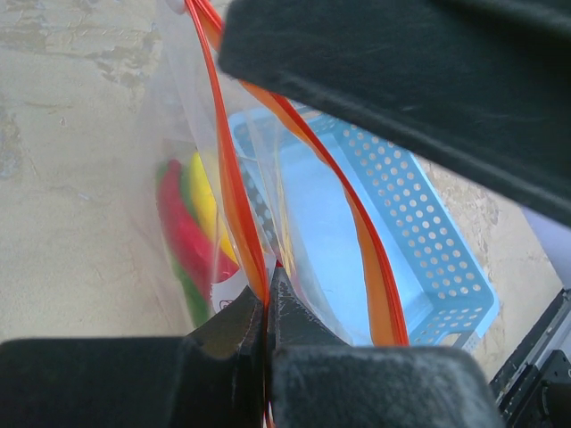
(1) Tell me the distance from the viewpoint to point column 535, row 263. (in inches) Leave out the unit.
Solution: 24.3
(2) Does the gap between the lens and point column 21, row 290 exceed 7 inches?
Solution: Yes
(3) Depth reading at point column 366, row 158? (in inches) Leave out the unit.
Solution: 17.6
